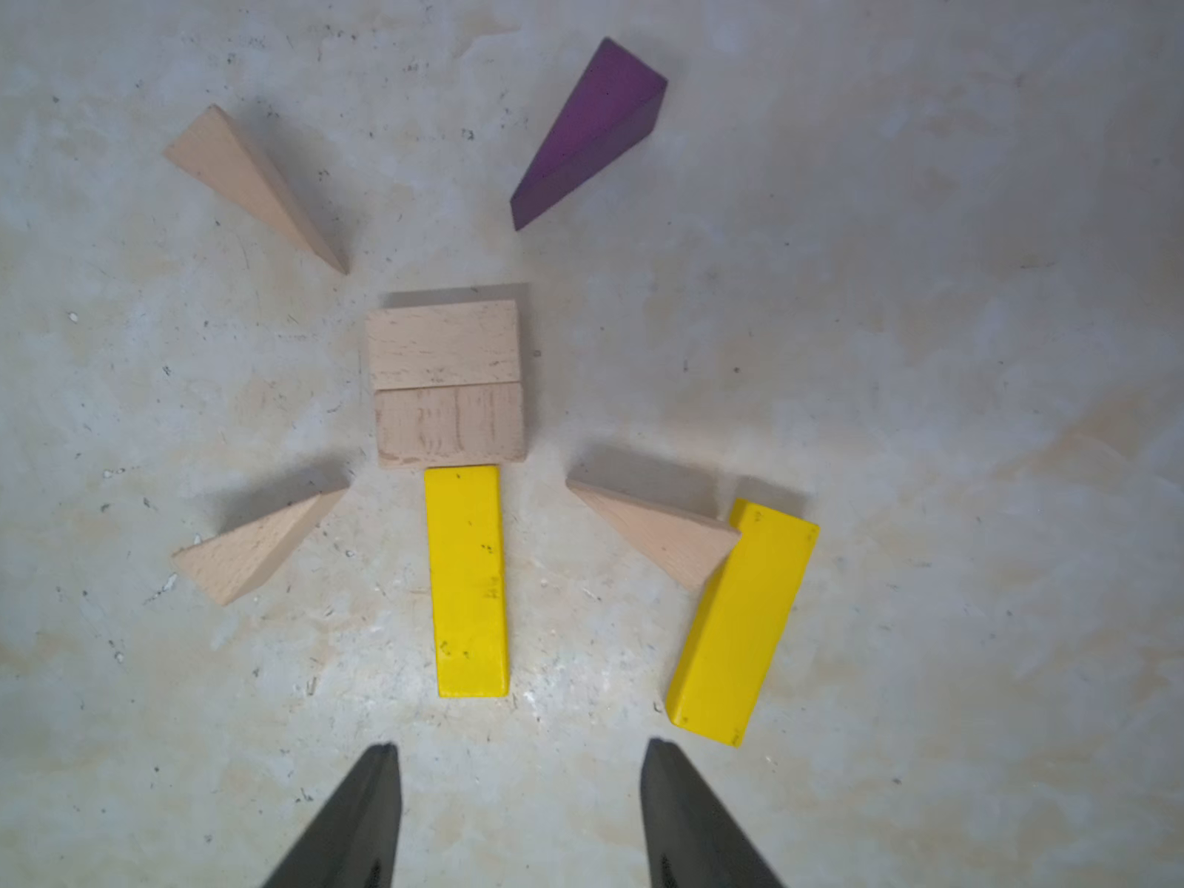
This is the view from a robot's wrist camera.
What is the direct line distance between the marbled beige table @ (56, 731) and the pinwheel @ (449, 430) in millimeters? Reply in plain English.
I get 235 millimeters.
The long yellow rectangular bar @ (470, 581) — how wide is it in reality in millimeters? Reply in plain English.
roughly 30 millimeters
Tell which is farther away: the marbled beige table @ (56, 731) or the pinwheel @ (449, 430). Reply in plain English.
The marbled beige table is further.
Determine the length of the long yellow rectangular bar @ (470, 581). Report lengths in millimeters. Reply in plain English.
Roughly 89 millimeters at its longest.
